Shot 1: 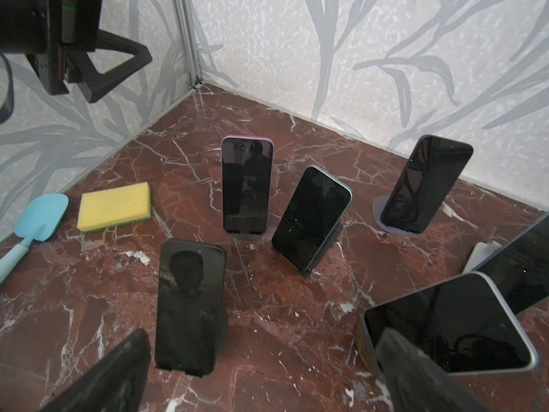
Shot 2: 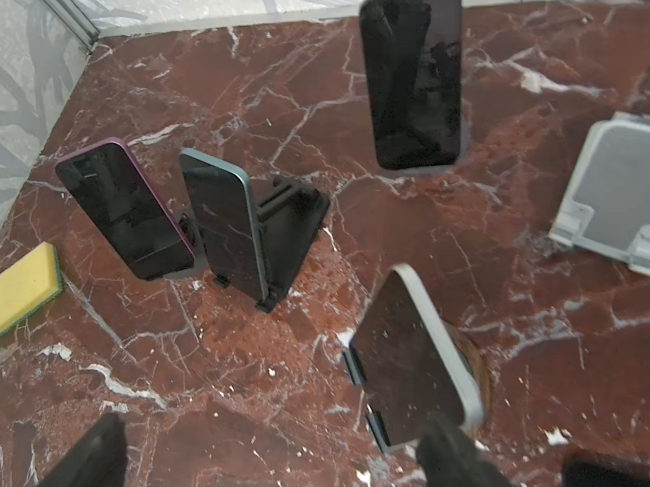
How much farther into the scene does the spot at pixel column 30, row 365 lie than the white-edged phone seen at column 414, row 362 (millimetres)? 235 millimeters
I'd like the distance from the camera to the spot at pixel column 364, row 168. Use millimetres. 429 millimeters
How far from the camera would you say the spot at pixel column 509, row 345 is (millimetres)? 347 millimeters
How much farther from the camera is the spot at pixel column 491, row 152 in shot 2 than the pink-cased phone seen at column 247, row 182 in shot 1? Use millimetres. 67 millimeters
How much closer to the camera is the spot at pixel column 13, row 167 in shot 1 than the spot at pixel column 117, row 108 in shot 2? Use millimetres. 159 millimeters
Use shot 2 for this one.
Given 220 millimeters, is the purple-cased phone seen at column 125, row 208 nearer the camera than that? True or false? False
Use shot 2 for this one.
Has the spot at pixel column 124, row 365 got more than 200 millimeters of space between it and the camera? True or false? True
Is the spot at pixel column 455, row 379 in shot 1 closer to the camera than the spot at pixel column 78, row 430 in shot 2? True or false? True
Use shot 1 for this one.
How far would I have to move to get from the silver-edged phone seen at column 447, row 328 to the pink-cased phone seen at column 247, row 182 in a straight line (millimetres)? 269 millimeters
